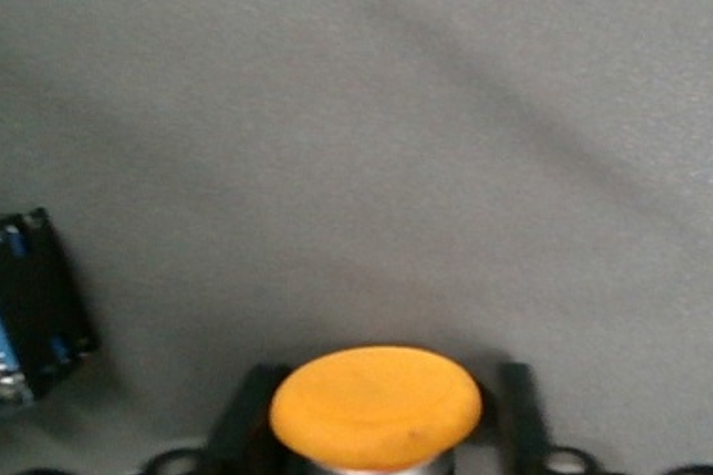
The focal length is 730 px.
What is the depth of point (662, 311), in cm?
15.9
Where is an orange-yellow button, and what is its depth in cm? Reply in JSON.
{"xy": [364, 407], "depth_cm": 13.2}
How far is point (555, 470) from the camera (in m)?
0.12
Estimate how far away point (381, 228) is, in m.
0.15
